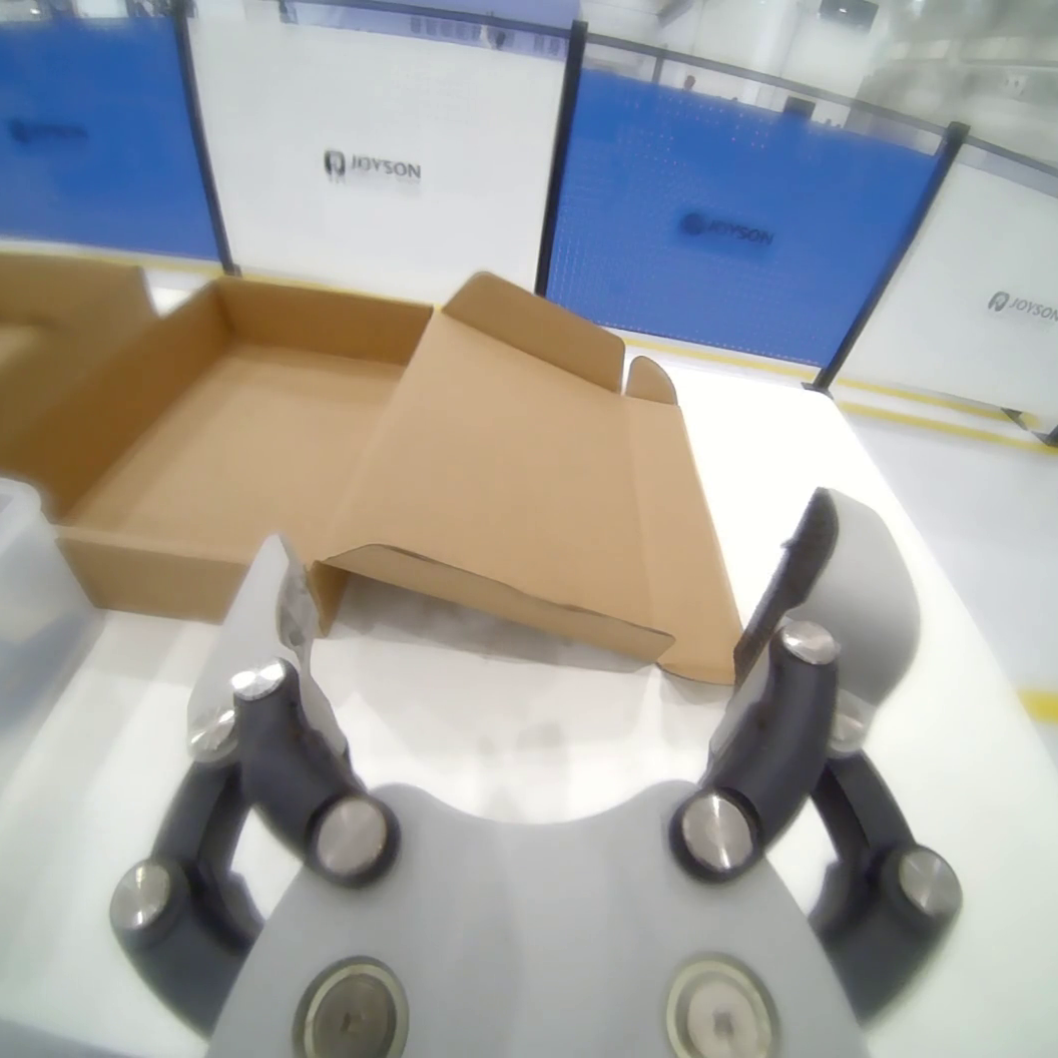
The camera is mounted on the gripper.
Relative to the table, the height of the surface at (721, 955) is 211 millimeters.
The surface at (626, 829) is 205 millimeters above the table.
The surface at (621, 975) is 208 millimeters above the table.
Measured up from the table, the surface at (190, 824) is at 182 millimeters.
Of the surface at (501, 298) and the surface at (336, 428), the surface at (501, 298) is higher.
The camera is 273 millimeters above the table.
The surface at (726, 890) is 210 millimeters above the table.
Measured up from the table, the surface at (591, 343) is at 53 millimeters.
